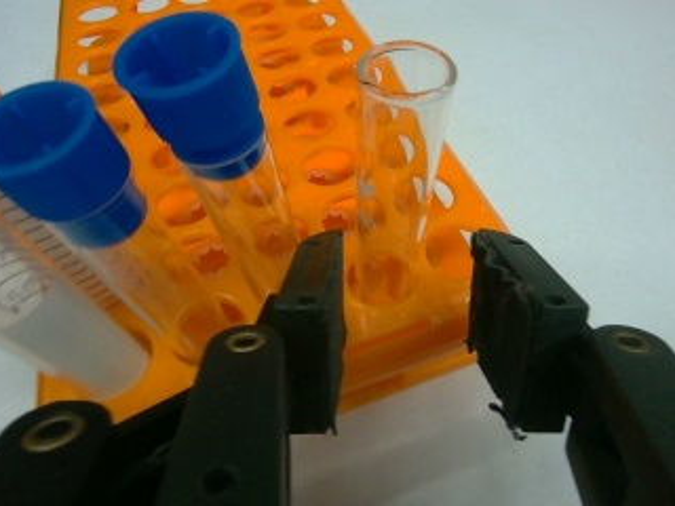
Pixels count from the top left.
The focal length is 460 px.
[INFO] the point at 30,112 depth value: 6.4 centimetres
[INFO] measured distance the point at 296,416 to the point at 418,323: 4.4 centimetres
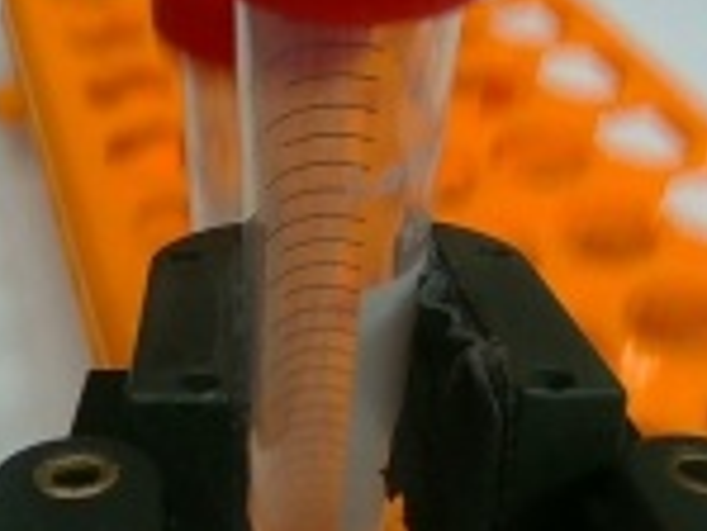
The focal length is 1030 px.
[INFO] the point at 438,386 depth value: 8.9 centimetres
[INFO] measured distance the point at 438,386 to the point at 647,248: 10.2 centimetres
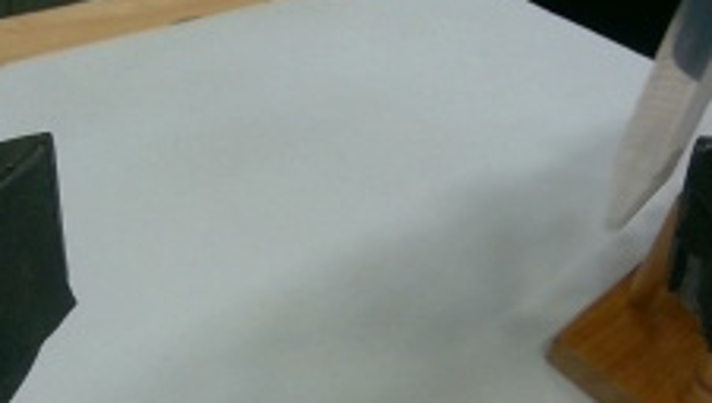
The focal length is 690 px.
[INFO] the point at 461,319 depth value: 30.0 centimetres
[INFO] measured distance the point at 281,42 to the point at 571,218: 22.1 centimetres
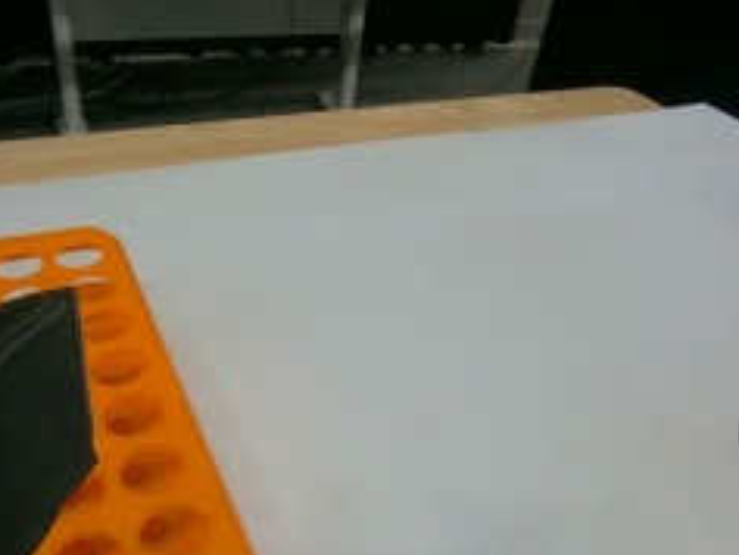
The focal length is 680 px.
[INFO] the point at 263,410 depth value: 28.0 centimetres
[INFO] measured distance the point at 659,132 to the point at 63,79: 143.9 centimetres
